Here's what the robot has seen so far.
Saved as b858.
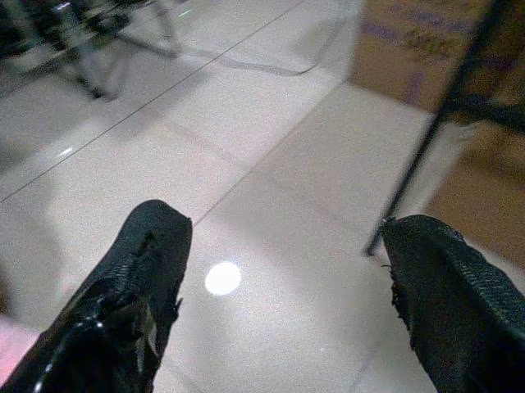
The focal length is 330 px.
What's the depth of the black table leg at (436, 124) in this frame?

58.7 centimetres.

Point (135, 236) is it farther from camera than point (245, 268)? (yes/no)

No.

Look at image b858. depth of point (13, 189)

105.3 centimetres.

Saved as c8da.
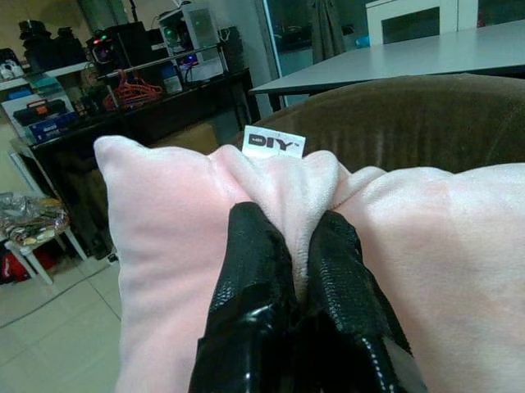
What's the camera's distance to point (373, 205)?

11.2 centimetres.

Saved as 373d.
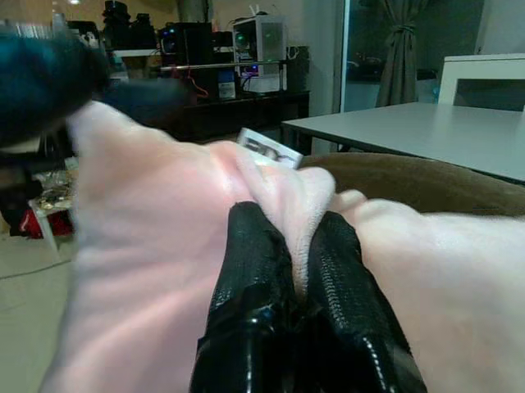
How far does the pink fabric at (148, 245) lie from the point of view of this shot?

11.9 centimetres.

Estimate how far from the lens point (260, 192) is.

9.9 centimetres.

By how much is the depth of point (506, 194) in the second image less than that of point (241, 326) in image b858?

66.3 centimetres.

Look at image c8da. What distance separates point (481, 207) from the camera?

11.1 centimetres.

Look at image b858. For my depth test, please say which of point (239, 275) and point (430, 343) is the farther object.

Point (239, 275).

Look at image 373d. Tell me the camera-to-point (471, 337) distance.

9.8 centimetres.

